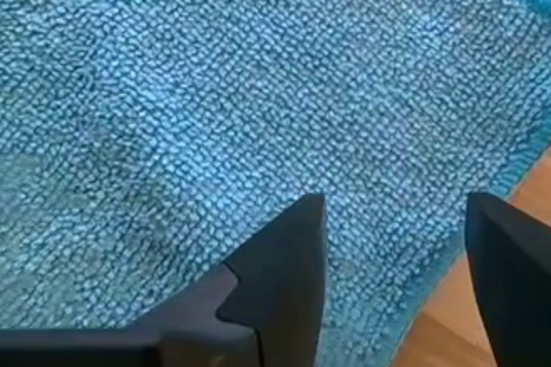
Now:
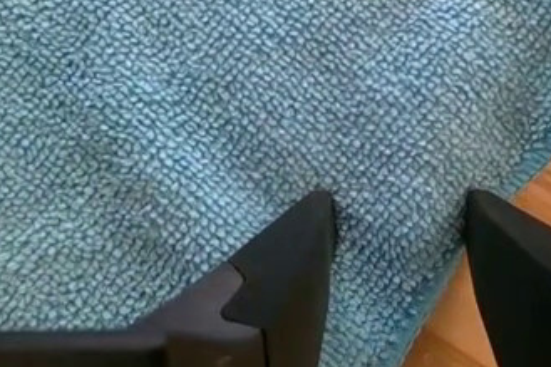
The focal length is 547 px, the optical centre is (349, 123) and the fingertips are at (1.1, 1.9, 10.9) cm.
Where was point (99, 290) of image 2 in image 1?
[111, 288]
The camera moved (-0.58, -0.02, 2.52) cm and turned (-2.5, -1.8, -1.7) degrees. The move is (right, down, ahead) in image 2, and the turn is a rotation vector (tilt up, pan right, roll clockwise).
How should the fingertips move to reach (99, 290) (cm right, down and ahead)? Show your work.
Match in image 1: (111, 288)
Lens distortion: small
Corrected for the turn = (111, 288) rotated by (2.5, 1.8, 1.7) degrees = (130, 254)
Parallax in y = 254 - 290 = -36 px
Pixels from centre = 254 - 123 = 131 px
Depth = (focal length * move down - pixels from centre * move ahead) / parallax = (547 * (-0.02) - 131 * 2.52) / (-36) = (-10.94 - 330.12) / (-36) = -341.06 / (-36) = 9.5 cm
Right of the camera = (x - centre x) * depth / focal length = (99 - 349) * 9.5 / 547 = -4.3 cm
Down from the camera = (y - centre y) * depth / focal length = (290 - 123) * 9.5 / 547 = 2.9 cm
From the fingertips = (right, down, depth) - fingertips = (-4.3, 2.9, 9.5) - (1.1, 1.9, 10.9) = (-5.4, 1.0, -1.4) cm
Between the fingers? no
